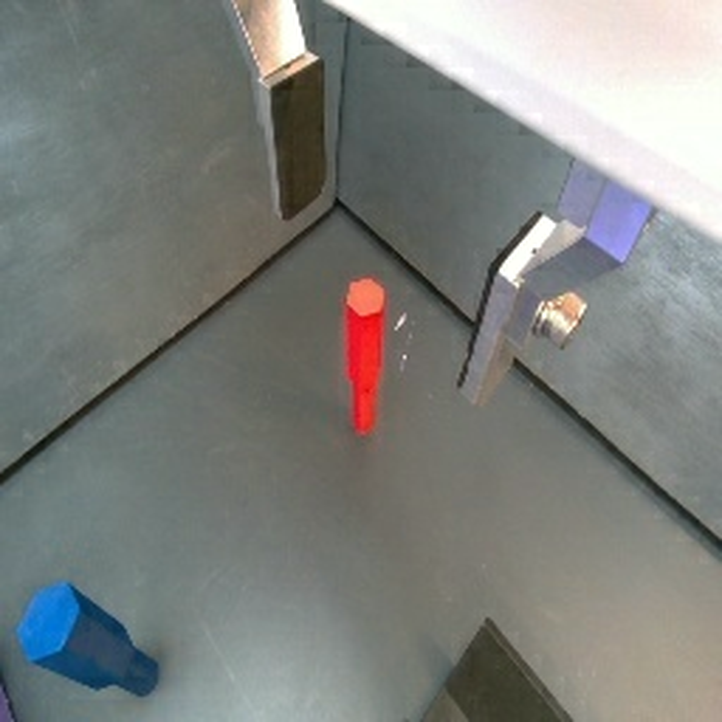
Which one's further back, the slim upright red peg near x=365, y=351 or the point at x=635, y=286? The point at x=635, y=286.
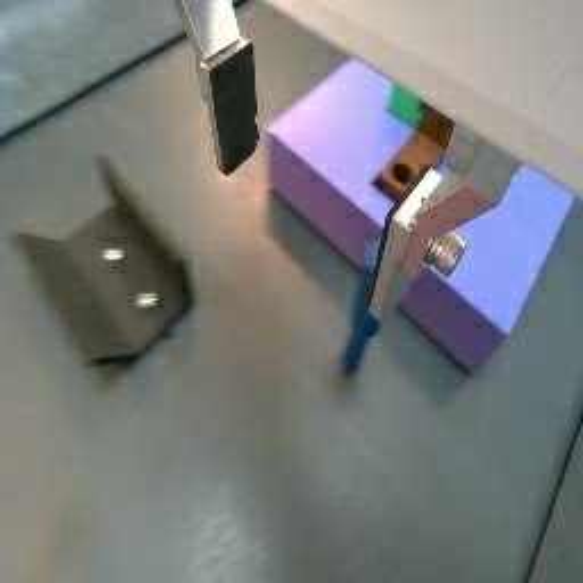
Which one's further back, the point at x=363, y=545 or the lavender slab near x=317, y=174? The lavender slab near x=317, y=174.
